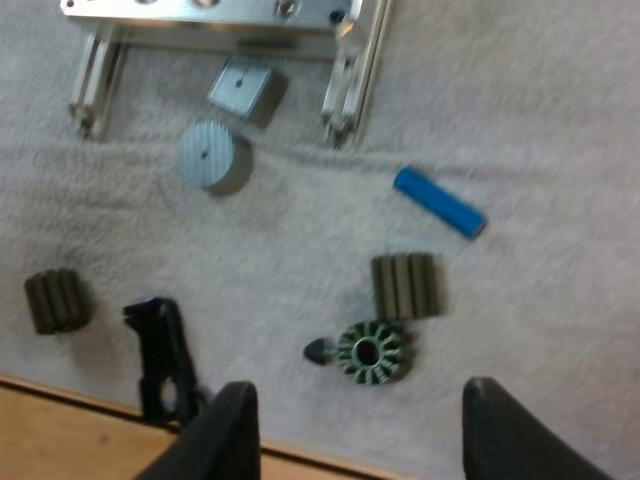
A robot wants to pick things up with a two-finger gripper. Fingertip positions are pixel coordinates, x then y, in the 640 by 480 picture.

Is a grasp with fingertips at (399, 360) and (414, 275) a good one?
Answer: No

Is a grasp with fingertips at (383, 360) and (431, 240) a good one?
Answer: No

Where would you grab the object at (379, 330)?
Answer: [[361, 304], [450, 338]]

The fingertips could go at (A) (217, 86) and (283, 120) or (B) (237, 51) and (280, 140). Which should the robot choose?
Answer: A

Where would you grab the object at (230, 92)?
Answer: [[206, 98], [289, 125]]

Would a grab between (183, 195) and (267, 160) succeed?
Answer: Yes

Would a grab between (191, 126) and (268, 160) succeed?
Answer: Yes

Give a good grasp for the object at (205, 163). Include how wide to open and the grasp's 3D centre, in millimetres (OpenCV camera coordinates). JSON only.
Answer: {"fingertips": [[177, 179], [264, 148]], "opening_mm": 76, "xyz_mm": [-82, -65, 464]}

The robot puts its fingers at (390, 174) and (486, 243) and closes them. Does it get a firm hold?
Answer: Yes

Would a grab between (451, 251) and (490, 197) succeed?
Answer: Yes

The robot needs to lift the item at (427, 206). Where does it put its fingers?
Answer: [[421, 227], [458, 180]]

